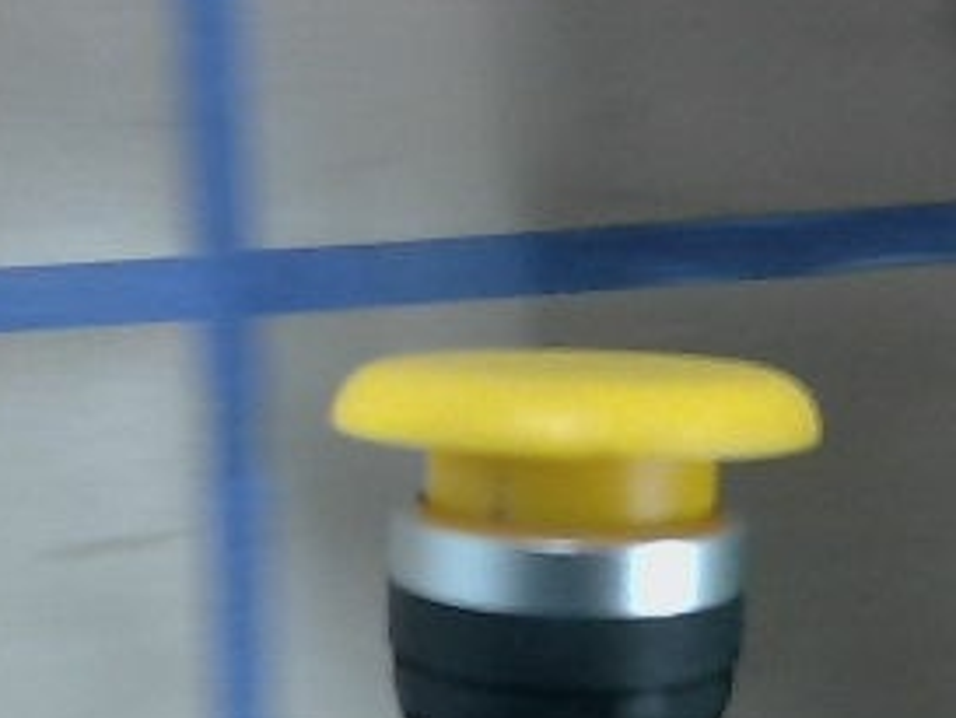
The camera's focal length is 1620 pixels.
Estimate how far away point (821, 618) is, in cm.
26.5
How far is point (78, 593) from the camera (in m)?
0.272
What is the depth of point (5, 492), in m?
0.268
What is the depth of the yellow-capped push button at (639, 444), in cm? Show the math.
Real span ≈ 3.5 cm
Edges: (404, 444), (810, 444)
Span in the image = 810 − 404 = 406 px
Depth = focal length × real span / span in the image = 1620 × 3.5 / 406 = 14.0 cm
